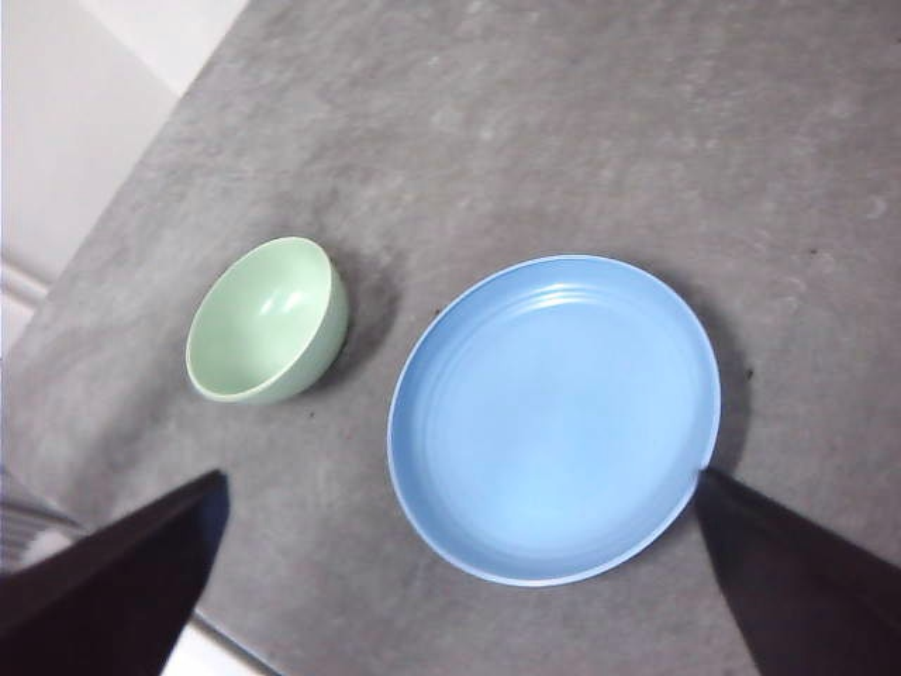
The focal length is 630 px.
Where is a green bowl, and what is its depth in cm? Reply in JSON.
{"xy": [269, 318], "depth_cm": 54.4}
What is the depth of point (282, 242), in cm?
52.3
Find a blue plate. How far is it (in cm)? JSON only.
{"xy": [552, 417], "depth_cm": 37.8}
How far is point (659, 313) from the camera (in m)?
0.365
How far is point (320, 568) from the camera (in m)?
0.407
